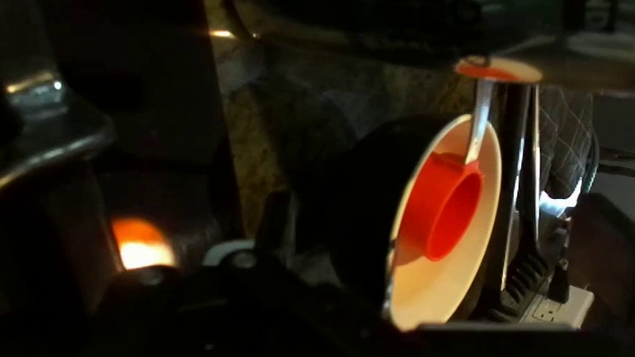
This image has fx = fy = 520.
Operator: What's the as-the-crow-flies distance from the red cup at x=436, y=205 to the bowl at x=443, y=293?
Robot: About 0.057 m.
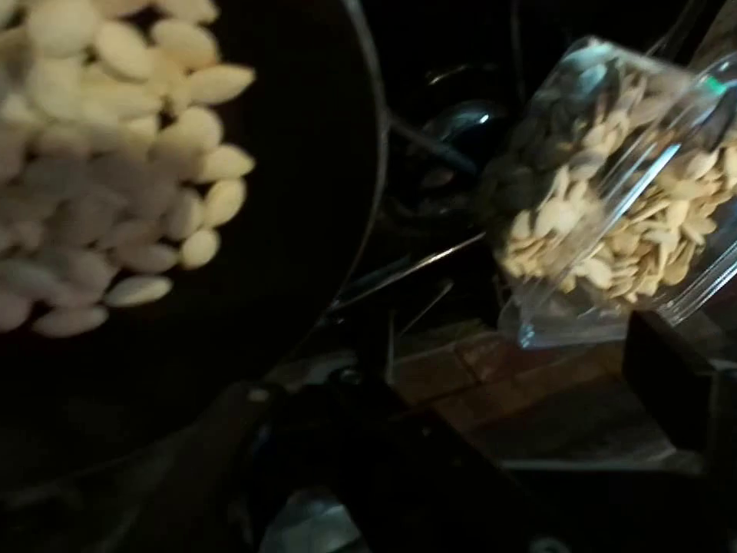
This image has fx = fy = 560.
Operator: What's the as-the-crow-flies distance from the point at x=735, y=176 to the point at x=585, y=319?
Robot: About 0.098 m.
